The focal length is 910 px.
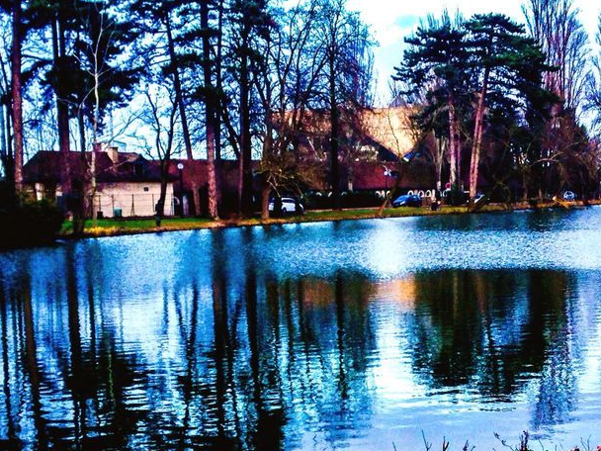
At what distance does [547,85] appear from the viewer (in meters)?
77.7

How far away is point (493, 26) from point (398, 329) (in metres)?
54.8

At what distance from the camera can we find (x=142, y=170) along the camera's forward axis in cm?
7893

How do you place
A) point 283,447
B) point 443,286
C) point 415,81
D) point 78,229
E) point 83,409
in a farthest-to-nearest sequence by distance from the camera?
point 415,81 > point 78,229 > point 443,286 > point 83,409 > point 283,447

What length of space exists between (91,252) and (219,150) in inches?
959

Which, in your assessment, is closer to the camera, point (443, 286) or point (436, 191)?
point (443, 286)

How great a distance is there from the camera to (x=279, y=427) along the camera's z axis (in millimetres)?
9244

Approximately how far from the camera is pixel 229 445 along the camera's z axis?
8.69 m

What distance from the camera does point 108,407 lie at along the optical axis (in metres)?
10.4

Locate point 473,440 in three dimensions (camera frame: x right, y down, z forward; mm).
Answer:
(1629, 2014, 8313)

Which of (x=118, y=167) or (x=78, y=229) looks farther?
(x=118, y=167)

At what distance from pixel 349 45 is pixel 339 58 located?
55.4 inches

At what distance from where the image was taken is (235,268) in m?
27.6

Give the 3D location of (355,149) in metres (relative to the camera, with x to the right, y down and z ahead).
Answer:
(4.75, -6.42, 78.53)

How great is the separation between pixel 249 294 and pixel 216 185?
41.0 metres

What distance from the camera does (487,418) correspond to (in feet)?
29.9

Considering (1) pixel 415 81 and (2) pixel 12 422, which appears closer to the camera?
(2) pixel 12 422

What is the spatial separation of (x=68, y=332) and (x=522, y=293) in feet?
31.0

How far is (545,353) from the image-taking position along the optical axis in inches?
490

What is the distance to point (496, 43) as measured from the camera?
218 ft

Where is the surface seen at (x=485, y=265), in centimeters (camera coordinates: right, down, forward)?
(530, 114, 2573)

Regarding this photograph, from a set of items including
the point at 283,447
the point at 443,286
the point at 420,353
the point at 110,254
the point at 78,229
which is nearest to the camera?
the point at 283,447

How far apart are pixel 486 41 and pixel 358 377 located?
58.6 metres
